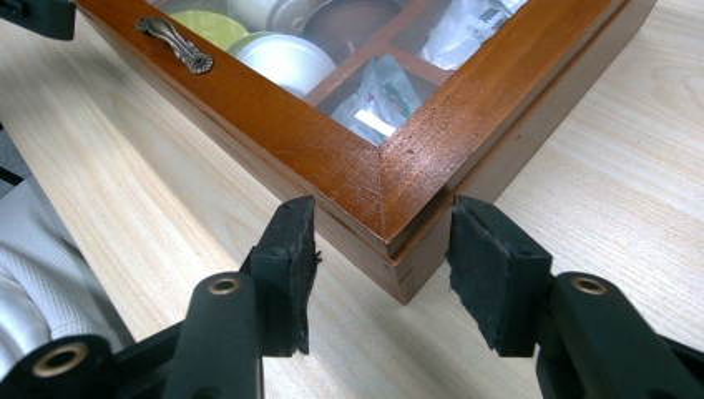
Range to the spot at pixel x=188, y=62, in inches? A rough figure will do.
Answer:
6
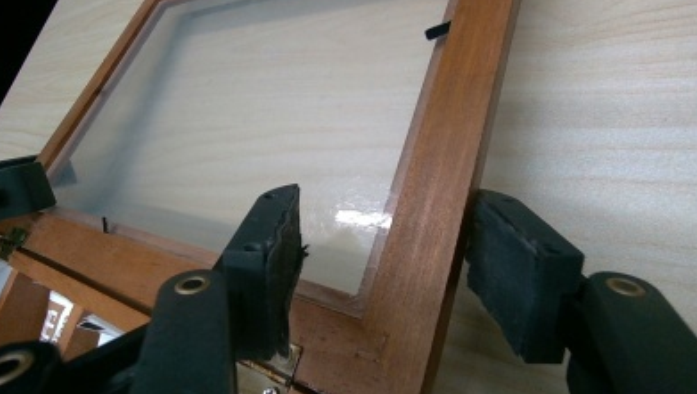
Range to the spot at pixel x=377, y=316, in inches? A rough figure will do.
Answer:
4
